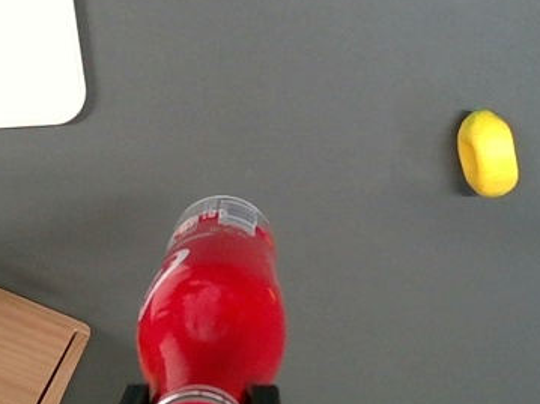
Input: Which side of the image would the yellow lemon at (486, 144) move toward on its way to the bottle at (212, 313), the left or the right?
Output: left
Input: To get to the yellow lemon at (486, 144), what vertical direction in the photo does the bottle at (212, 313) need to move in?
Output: up
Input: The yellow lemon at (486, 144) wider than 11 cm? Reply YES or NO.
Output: NO
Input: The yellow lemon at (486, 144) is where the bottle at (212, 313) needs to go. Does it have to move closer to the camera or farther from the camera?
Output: farther
